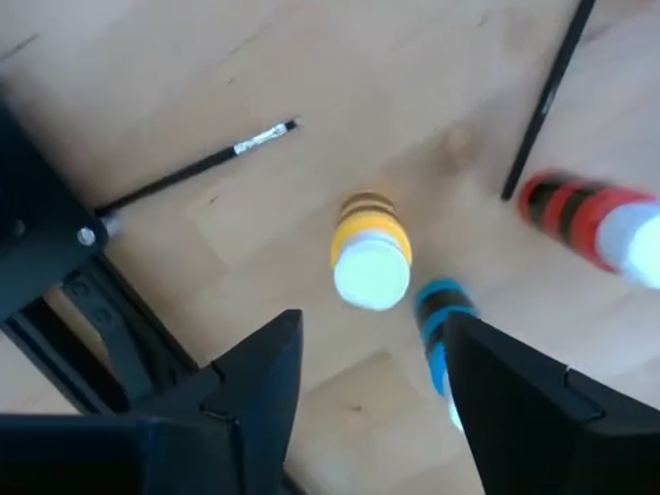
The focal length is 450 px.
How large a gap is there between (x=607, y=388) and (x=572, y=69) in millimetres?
211

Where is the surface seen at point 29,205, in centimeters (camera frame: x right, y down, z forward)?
(-15.9, -2.2, 23.5)

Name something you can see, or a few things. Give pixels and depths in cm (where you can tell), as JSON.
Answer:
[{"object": "blue bottle", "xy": [436, 327]}, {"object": "yellow bottle", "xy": [370, 257], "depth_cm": 15.9}]

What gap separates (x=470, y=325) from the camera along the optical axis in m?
0.094

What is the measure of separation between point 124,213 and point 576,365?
0.948ft

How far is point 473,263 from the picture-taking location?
0.258 meters

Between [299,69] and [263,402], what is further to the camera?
[299,69]

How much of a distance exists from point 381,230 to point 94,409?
0.221 m

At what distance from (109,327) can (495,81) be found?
0.818 ft

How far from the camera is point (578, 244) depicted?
0.183 meters

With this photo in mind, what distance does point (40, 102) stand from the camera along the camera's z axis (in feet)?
0.798

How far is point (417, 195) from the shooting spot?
0.248m

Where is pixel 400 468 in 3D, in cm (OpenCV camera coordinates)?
(4.9, 15.2, 30.2)

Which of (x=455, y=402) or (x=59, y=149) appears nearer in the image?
(x=455, y=402)

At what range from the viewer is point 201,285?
0.886ft

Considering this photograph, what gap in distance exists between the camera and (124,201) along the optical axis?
10.05 inches

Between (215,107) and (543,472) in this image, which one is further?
(215,107)

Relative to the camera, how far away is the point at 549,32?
222 mm
